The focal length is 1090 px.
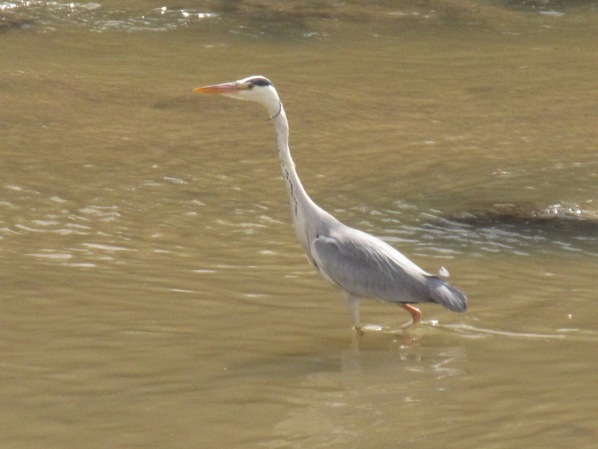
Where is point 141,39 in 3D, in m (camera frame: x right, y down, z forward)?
(-2.59, -3.04, 17.86)

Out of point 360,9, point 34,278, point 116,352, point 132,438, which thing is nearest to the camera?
point 132,438

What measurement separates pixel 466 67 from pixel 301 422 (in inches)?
479

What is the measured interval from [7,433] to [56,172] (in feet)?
18.5

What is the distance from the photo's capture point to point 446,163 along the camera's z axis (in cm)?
1158

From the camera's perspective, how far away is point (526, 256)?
871 centimetres

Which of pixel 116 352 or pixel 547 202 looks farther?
pixel 547 202

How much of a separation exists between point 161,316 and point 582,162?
610 cm

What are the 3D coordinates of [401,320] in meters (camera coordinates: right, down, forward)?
(0.71, 0.66, 7.54)

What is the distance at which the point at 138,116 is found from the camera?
513 inches

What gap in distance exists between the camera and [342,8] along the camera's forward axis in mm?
20578

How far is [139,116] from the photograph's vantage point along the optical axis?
13.0 m

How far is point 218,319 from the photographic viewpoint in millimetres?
7108

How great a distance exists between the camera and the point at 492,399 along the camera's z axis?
19.2ft

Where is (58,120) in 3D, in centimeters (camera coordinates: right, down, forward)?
(-279, -121, 1261)

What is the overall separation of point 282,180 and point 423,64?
6.96 meters

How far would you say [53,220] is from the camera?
30.1 ft

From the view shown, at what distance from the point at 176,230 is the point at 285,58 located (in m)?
8.53

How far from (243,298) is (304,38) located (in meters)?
11.7

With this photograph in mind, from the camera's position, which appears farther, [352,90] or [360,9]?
[360,9]

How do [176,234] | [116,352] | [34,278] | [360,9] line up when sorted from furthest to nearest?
[360,9] → [176,234] → [34,278] → [116,352]

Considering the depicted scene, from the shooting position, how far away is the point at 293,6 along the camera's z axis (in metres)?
20.4

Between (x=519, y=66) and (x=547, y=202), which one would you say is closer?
(x=547, y=202)
